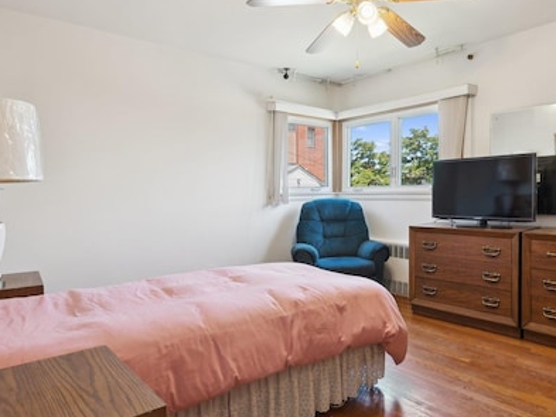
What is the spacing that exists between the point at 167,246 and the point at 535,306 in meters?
3.07

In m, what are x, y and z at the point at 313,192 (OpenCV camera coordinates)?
(0.44, -0.18, 4.89)

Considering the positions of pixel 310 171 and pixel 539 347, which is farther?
pixel 310 171

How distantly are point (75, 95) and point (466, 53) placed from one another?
338cm

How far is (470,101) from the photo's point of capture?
3647 millimetres

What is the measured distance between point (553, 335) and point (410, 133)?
243cm

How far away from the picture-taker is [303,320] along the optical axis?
184 cm

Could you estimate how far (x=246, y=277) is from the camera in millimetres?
2311

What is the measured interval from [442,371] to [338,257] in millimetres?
1922

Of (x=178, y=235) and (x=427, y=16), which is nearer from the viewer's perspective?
(x=427, y=16)

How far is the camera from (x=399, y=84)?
14.1ft

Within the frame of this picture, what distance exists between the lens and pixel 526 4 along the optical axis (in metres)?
2.80

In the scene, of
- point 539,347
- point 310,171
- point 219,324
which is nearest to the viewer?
point 219,324

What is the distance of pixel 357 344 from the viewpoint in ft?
6.57

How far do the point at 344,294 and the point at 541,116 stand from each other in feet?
8.01

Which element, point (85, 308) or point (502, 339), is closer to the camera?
point (85, 308)

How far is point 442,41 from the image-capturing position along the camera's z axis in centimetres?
354

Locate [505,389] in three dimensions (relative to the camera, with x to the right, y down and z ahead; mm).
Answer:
(1297, 1030, 2187)

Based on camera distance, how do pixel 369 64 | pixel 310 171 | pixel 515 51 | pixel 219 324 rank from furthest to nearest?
1. pixel 310 171
2. pixel 369 64
3. pixel 515 51
4. pixel 219 324

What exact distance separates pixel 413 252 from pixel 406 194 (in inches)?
34.0

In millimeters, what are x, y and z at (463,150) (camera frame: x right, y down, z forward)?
(1743, -541, 3676)

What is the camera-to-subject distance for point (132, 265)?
366 cm

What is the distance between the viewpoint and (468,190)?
11.0 feet
